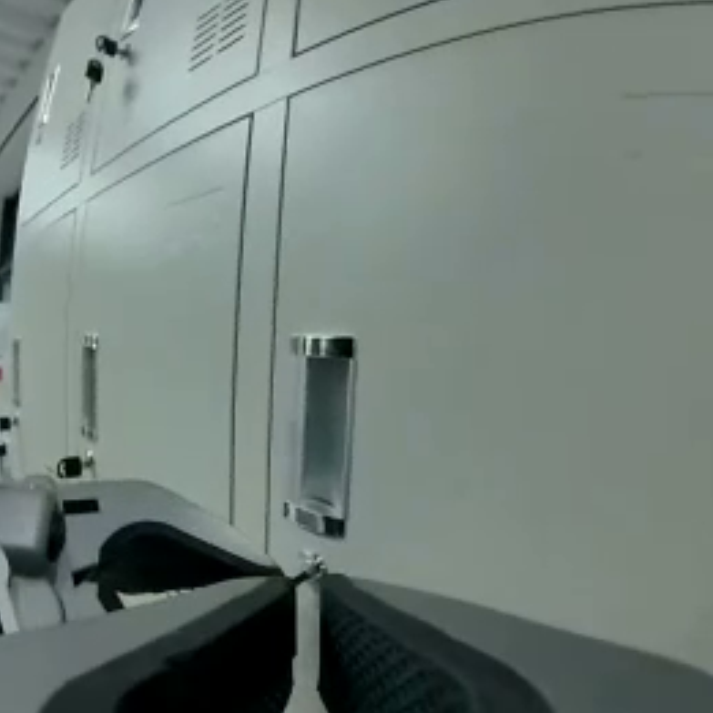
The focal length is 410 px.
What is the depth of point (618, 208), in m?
0.13
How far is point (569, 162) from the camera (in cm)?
14.0
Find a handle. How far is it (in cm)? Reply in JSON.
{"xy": [326, 356], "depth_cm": 21.4}
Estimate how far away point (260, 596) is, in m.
0.10
